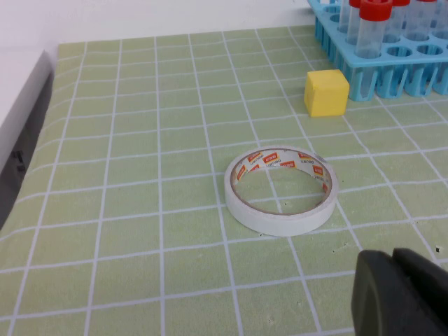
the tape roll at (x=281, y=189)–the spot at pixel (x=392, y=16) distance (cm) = 23.3
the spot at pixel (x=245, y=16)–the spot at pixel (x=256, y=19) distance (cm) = 1.8
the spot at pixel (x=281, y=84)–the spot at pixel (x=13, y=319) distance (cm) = 38.0
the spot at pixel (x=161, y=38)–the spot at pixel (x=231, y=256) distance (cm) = 43.9
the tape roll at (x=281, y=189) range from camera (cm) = 37.6
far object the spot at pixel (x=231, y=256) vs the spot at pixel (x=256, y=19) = spot at pixel (x=256, y=19)
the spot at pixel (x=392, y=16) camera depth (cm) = 45.4
